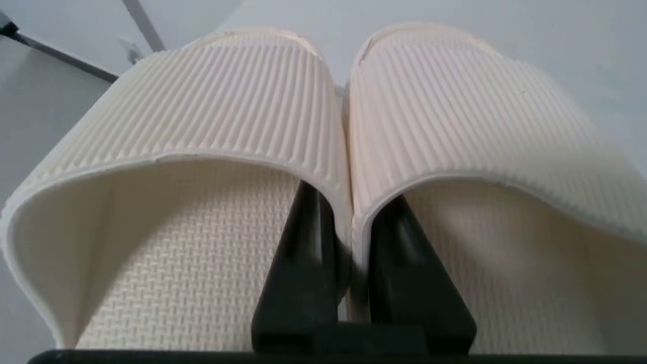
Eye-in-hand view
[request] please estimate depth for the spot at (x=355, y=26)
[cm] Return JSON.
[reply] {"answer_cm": 38.9}
